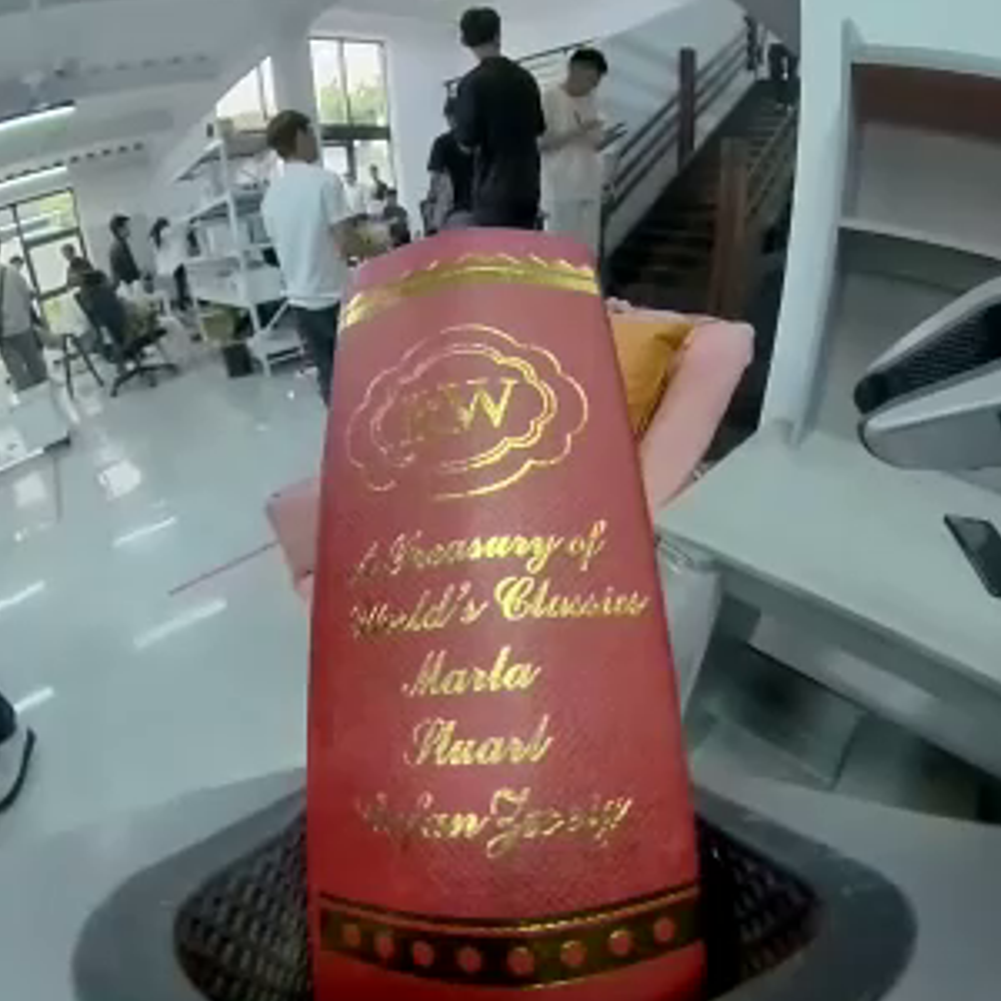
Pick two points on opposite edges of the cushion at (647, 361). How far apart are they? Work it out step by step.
Real size ≈ 18.4 cm
Edges: (642, 432), (651, 319)
Size in the image = √((651 − 642)² + (432 − 319)²) = 113 px
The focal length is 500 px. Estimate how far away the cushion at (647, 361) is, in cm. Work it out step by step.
Distance = focal length × real size ÷ size in the image = 500 × 18.4 ÷ 113 = 81.4 cm
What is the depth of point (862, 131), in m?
0.534
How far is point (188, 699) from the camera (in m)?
1.249
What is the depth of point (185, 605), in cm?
159.1
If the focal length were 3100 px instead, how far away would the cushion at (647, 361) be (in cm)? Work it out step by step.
Distance = focal length × real size ÷ size in the image = 3100 × 18.4 ÷ 113 = 504.8 cm
